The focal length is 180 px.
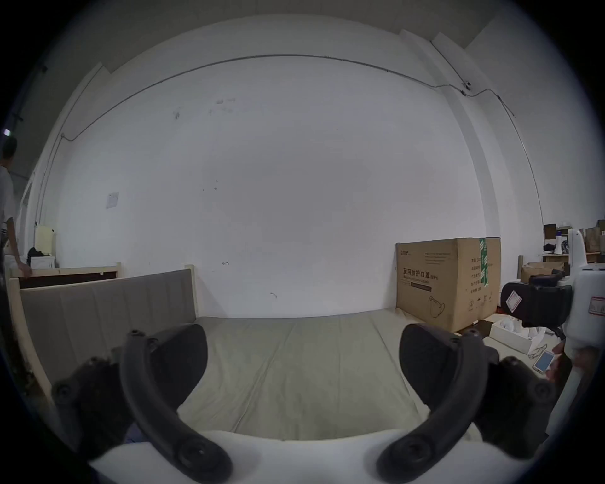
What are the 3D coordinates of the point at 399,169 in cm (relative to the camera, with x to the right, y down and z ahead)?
(80.8, -61.4, 128.4)

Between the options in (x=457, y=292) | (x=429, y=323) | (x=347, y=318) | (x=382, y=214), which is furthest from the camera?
(x=382, y=214)

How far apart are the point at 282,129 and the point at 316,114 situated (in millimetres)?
333

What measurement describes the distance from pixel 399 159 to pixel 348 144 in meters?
0.472

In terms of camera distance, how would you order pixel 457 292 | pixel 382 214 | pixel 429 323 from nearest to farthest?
1. pixel 457 292
2. pixel 429 323
3. pixel 382 214

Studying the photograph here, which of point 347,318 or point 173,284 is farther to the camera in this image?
point 347,318

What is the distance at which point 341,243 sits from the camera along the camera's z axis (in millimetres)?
1232

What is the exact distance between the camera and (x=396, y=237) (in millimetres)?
1261

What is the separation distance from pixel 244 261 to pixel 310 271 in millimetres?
456

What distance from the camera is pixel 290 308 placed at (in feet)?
3.884

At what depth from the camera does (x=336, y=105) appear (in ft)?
4.221

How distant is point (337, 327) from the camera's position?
38.07 inches

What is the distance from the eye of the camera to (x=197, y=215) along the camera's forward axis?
1171mm

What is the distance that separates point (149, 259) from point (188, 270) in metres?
0.475

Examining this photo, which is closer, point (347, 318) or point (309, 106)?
point (347, 318)

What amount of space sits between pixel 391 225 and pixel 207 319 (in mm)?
1504

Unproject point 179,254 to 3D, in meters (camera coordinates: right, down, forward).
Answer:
(-0.930, 0.087, 1.145)

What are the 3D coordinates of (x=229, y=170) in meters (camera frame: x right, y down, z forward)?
(-0.549, -0.540, 1.203)

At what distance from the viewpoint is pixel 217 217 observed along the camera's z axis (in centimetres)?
118.2

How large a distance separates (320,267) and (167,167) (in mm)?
1537

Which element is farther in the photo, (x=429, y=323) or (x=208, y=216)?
(x=208, y=216)

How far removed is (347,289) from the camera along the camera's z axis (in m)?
1.220

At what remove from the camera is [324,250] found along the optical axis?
48.12 inches
